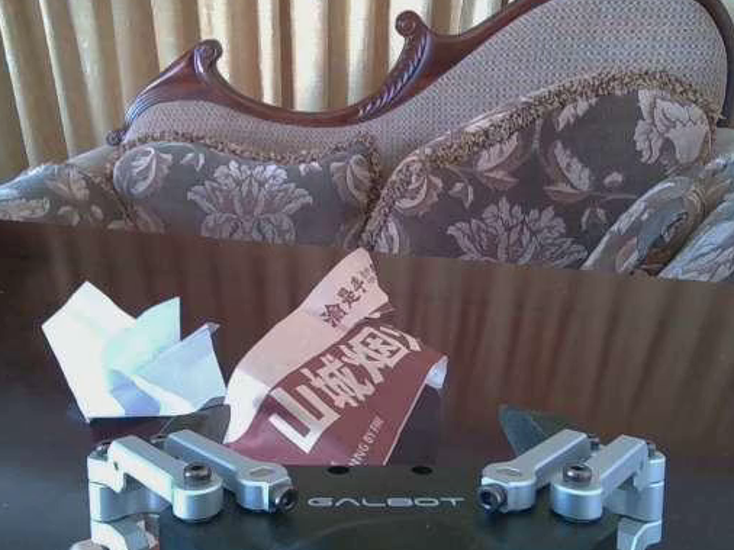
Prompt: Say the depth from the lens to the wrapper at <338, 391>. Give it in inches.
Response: Close to 8.8 in.

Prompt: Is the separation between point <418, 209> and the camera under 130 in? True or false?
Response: true

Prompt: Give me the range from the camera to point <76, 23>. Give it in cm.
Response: About 212.8 cm from the camera.

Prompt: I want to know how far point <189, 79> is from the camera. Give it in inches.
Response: Roughly 63.6 in from the viewpoint.

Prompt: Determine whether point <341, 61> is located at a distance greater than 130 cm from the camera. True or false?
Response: true

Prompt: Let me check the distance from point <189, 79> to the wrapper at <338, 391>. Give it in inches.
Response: About 63.0 in.

